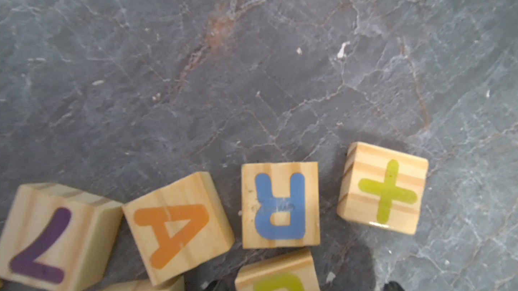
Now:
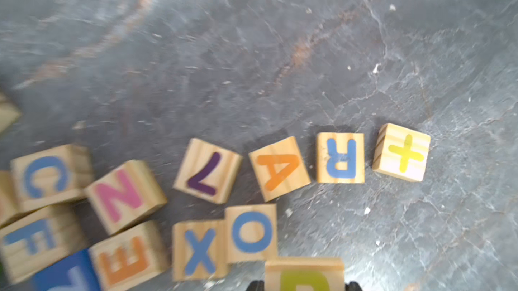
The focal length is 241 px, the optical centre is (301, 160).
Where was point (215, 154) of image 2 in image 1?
[61, 212]
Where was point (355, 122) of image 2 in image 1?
[309, 139]
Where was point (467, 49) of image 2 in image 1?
[484, 15]
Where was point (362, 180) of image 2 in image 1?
[315, 240]
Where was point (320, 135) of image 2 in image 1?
[244, 168]
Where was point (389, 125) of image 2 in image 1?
[359, 146]
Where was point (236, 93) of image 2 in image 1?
[113, 99]
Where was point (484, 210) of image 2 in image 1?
[509, 263]
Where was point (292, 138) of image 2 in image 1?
[197, 176]
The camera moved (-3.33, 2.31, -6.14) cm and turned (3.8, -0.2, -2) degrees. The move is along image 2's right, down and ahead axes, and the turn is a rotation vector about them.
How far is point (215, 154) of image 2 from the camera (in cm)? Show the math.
In image 1: (61, 212)
Lens distortion: small
Corrected for the turn = (61, 212) rotated by (-3.8, 0.2, 2) degrees = (57, 220)
Parallax in x = 57 − 215 = -158 px
Pixels from centre = 57 − 301 = -244 px
Depth = (focal length × move right − pixels from centre × move ahead) ÷ parallax = (241 × (-3.33) − (-244) × (-6.14)) ÷ (-158) = (-802.53 − 1498.16) ÷ (-158) = -2300.69 ÷ (-158) = 14.6 cm
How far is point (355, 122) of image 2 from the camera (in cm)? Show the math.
In image 1: (309, 139)
Lens distortion: small
Corrected for the turn = (309, 139) rotated by (-3.8, 0.2, 2) degrees = (310, 155)
Parallax in x = 310 − 355 = -45 px
Pixels from centre = 310 − 301 = 9 px
Depth = (focal length × move right − pixels from centre × move ahead) ÷ parallax = (241 × (-3.33) − 9 × (-6.14)) ÷ (-45) = (-802.53 − (-55.26)) ÷ (-45) = -747.27 ÷ (-45) = 16.6 cm
